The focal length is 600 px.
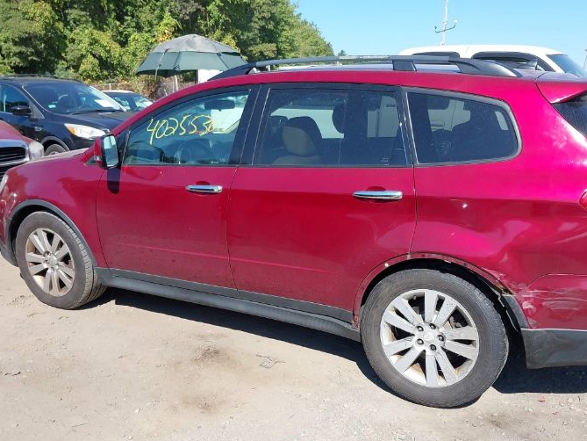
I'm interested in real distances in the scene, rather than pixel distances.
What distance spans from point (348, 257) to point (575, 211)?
1.20m

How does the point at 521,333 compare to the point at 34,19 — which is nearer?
the point at 521,333

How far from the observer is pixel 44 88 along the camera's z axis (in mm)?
9678

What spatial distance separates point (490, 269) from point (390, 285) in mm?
550

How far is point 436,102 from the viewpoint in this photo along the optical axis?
128 inches

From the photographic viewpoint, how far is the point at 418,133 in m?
3.25

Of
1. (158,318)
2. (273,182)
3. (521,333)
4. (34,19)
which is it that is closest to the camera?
(521,333)

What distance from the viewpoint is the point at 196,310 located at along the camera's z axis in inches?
187

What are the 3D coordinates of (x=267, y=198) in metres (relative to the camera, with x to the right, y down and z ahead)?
(-0.15, -0.13, 3.57)

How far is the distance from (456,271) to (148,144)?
2.26 meters

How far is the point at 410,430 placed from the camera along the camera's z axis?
313cm

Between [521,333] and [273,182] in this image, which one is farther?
[273,182]

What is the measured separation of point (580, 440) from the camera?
3.00m

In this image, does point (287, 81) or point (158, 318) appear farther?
point (158, 318)

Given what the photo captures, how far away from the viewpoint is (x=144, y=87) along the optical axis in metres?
30.2

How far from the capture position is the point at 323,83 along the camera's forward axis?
358 centimetres

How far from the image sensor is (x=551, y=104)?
9.71 ft

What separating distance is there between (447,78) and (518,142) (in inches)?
21.3

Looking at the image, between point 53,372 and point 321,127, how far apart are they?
7.36 ft

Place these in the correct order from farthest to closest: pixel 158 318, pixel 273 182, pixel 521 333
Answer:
pixel 158 318 > pixel 273 182 > pixel 521 333

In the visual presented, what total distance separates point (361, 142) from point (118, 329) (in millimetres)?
2300

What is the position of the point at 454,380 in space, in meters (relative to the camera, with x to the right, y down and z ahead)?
(0.87, 0.87, 3.21)

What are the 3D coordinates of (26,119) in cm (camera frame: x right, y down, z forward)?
(-401, -152, 930)
